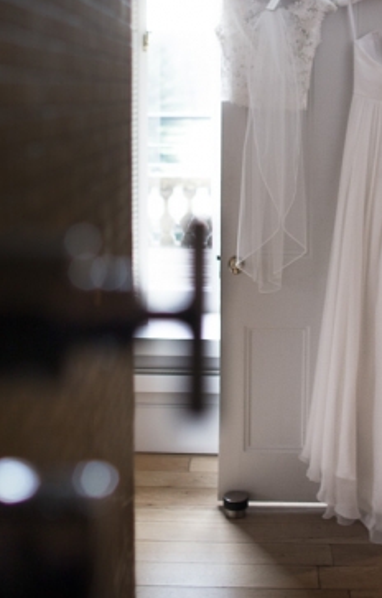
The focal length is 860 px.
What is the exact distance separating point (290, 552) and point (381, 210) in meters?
1.07

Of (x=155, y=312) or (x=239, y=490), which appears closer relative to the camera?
(x=155, y=312)

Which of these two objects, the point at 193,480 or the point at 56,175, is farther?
the point at 193,480

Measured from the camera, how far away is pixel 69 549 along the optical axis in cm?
25

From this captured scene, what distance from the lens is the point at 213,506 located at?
3006 mm

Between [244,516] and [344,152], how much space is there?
4.05 ft

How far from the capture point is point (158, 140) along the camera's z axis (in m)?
3.29

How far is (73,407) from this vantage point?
0.26 metres

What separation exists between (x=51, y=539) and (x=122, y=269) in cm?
14

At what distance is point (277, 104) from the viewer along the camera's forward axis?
264 cm

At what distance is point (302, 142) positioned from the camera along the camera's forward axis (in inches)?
107

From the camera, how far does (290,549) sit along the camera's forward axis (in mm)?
2723

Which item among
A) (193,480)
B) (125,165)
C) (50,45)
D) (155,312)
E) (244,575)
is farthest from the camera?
(193,480)

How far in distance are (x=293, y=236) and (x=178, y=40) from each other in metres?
1.00

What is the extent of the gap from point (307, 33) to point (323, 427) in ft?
4.05

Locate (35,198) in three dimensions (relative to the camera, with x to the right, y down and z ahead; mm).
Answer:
(-38, -25, 210)

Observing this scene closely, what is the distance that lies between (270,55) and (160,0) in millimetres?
799

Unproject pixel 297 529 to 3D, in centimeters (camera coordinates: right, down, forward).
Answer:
(34, 72, 284)

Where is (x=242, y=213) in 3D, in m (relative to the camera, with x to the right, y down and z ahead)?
(0.16, -0.27, 2.72)

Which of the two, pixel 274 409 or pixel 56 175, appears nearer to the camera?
pixel 56 175

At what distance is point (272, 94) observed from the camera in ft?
8.66

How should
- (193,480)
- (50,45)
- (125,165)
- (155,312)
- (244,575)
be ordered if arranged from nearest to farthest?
1. (50,45)
2. (155,312)
3. (125,165)
4. (244,575)
5. (193,480)

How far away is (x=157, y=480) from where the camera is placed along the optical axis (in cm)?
321
